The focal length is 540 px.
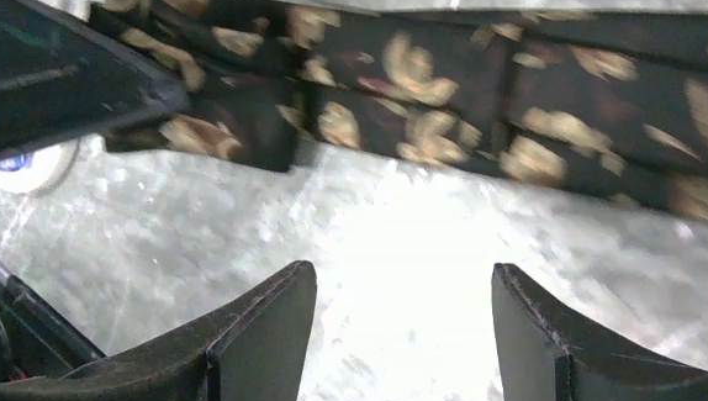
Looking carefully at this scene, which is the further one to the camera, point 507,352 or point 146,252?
point 146,252

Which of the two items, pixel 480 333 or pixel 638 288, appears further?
pixel 480 333

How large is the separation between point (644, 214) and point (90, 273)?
0.33 metres

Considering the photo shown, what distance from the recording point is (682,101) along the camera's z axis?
6.29 inches

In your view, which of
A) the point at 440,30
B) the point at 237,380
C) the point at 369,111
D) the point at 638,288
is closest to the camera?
the point at 237,380

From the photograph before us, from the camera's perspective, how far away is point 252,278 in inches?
11.35

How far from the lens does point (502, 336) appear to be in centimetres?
12.4

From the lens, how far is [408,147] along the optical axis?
0.23m

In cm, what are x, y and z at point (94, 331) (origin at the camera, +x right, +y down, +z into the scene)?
(-16.6, 8.5, 36.8)

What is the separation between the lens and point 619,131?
17.0 cm

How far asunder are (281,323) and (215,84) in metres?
0.14

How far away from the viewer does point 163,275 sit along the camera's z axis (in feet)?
1.07

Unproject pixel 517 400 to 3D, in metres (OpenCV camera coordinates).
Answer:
(0.033, 0.041, 0.105)

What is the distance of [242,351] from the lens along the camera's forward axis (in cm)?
9.5

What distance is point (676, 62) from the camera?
0.17 m

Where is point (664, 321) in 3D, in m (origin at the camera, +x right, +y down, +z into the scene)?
(0.112, 0.044, 0.180)

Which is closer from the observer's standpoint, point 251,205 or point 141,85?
point 141,85

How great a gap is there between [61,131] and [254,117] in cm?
7.0

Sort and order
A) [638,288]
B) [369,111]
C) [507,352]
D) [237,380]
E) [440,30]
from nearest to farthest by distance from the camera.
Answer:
[237,380]
[507,352]
[638,288]
[440,30]
[369,111]

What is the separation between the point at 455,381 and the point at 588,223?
9.0cm

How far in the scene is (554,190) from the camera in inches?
7.84

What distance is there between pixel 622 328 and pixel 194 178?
22.9 centimetres

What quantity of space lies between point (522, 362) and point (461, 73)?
130 mm
